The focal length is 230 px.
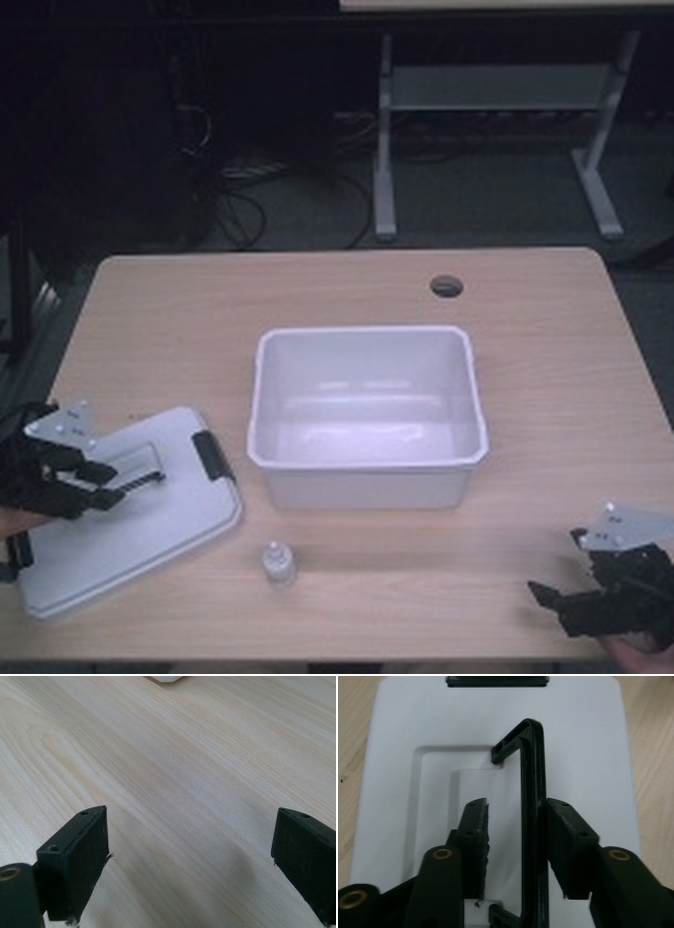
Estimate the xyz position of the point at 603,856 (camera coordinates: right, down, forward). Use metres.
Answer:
(0.029, 0.016, 0.069)

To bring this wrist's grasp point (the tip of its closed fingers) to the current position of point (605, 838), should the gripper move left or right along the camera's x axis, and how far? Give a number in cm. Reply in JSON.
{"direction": "right", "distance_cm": 5.5}

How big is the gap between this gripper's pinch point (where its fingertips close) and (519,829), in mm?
28

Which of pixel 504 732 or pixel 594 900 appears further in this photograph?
pixel 504 732

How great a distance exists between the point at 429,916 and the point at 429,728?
5.09 inches

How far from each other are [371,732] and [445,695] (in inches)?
2.19

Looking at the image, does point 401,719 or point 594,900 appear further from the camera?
point 401,719

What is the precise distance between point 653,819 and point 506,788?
111mm

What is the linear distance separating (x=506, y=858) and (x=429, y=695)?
120 millimetres

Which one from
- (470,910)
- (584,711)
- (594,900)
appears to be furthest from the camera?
(584,711)

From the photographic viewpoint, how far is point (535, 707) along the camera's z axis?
0.504 ft

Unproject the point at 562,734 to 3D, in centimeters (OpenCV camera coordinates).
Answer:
(3.7, -4.4, 15.1)

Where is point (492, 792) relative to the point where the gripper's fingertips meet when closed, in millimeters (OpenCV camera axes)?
(-13, -13, 31)

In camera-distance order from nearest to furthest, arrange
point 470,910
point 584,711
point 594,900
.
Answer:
1. point 594,900
2. point 470,910
3. point 584,711

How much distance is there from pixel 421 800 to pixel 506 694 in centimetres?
9.1

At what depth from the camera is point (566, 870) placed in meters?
0.076

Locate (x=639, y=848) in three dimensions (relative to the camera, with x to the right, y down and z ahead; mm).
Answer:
(80, 28, 139)

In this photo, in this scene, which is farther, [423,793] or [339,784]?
[339,784]

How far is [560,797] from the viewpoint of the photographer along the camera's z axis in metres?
0.143

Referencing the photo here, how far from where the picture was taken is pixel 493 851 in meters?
0.138

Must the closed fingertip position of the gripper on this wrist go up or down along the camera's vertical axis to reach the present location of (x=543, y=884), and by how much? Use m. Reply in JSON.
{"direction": "down", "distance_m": 0.022}

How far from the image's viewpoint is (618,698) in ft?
0.513

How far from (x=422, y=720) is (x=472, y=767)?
0.046 m

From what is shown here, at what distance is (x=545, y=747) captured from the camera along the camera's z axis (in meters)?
0.149

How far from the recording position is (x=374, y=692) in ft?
0.605

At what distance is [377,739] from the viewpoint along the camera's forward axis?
0.146m

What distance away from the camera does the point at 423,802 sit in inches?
5.67
